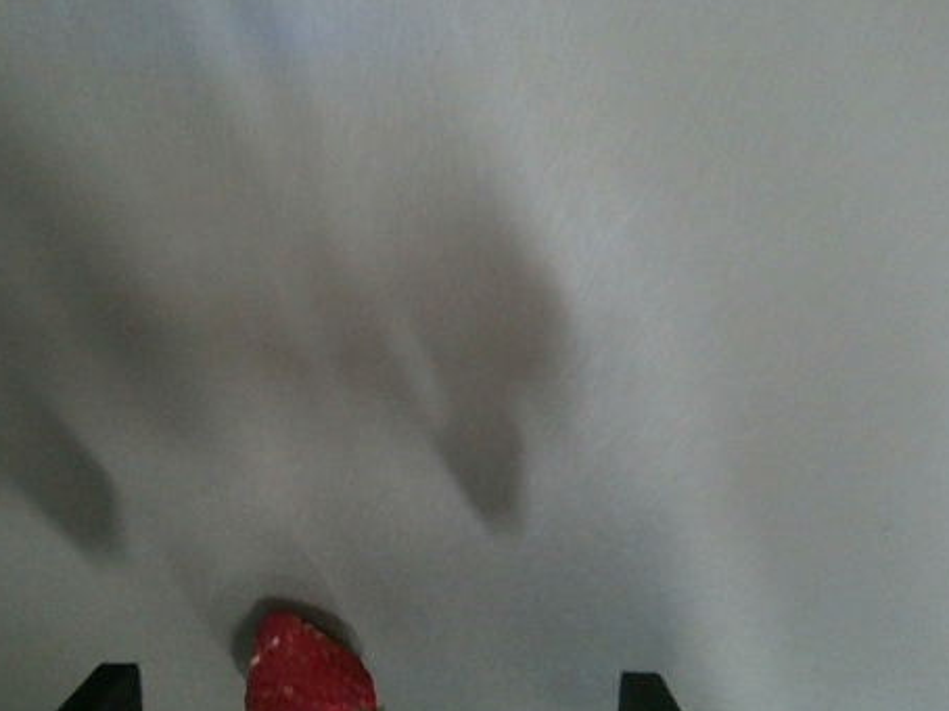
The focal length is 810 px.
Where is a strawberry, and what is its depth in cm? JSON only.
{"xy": [312, 709], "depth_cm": 17.1}
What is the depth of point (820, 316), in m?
0.175
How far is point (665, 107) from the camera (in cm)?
15.3
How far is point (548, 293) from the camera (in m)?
0.165
